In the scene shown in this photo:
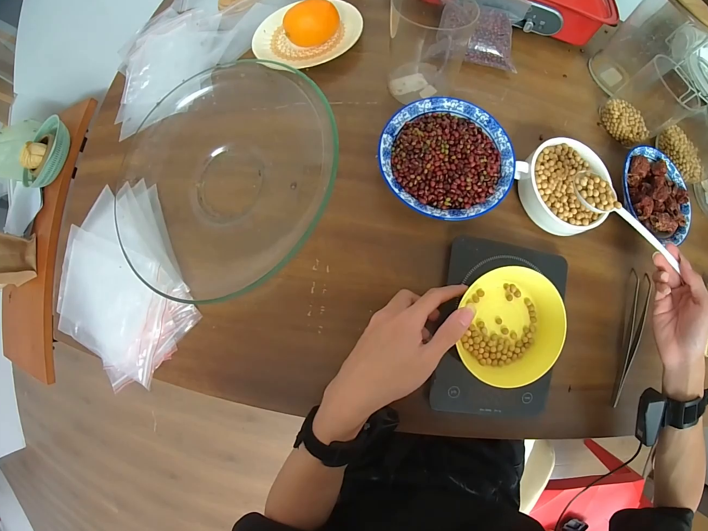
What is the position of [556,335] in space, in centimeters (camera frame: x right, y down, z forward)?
(20.1, 6.7, 28.3)

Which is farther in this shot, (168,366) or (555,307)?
(168,366)

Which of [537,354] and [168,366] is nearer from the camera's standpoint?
[537,354]

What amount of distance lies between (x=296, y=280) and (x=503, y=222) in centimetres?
24.8

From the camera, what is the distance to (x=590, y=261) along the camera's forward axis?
340mm

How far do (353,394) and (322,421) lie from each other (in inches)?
1.65

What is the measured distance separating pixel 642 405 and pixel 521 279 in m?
0.207

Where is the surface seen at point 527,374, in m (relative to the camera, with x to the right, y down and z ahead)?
(0.173, 0.108, 0.291)

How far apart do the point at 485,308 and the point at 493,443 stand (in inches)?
8.89

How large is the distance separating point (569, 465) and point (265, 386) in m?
1.289

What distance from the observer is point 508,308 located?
1.068 ft

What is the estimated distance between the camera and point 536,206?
318 millimetres

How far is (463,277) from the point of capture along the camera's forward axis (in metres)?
0.339

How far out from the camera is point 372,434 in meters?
0.296

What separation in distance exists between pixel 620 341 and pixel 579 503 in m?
0.618

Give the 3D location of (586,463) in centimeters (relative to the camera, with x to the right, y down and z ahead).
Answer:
(91.7, 79.3, 92.3)

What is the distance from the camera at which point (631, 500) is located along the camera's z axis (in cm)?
49.6

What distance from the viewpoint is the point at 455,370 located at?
0.328 metres

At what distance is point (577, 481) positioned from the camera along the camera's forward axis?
1.645ft

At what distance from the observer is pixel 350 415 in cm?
25.6
